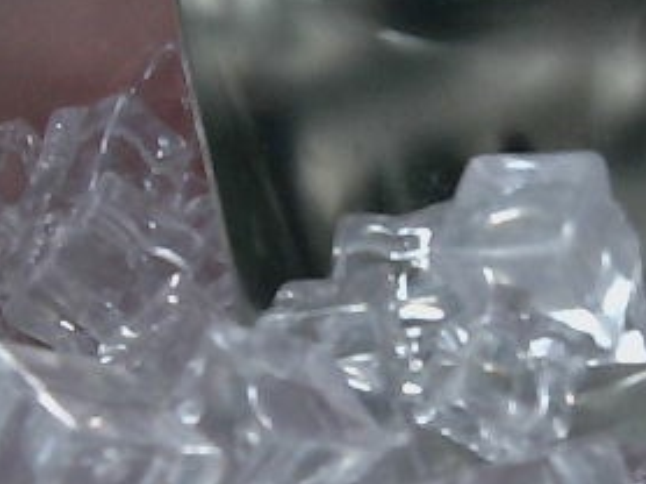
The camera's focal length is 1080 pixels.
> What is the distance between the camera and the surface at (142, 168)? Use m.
about 0.208 m
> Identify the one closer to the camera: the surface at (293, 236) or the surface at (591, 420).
the surface at (591, 420)
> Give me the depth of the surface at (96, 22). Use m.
about 0.233 m
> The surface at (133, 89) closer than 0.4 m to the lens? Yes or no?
yes
